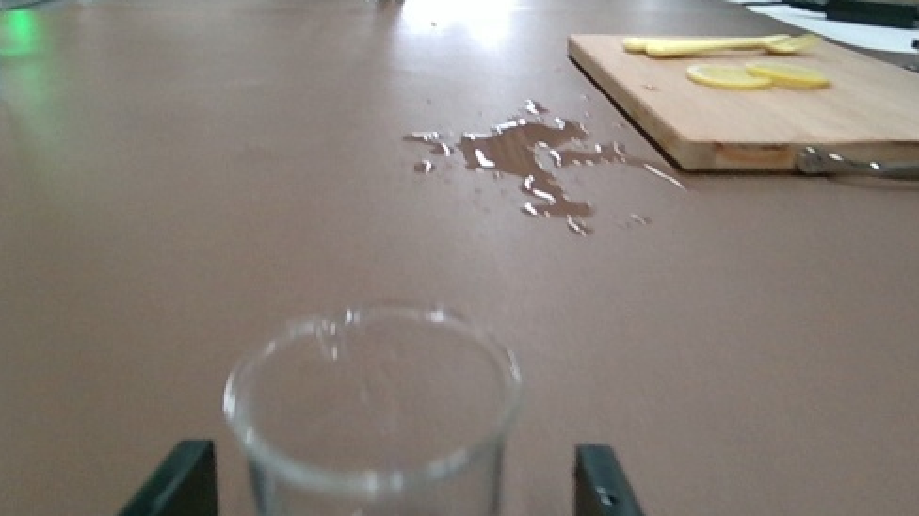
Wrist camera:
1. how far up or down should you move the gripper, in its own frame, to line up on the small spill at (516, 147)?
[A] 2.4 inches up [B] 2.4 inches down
[A] 2.4 inches up
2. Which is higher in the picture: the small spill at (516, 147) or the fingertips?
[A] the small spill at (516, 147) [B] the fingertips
[A] the small spill at (516, 147)
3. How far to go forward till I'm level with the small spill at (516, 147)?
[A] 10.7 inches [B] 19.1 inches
[A] 10.7 inches
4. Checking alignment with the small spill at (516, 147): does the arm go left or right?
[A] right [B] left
[A] right
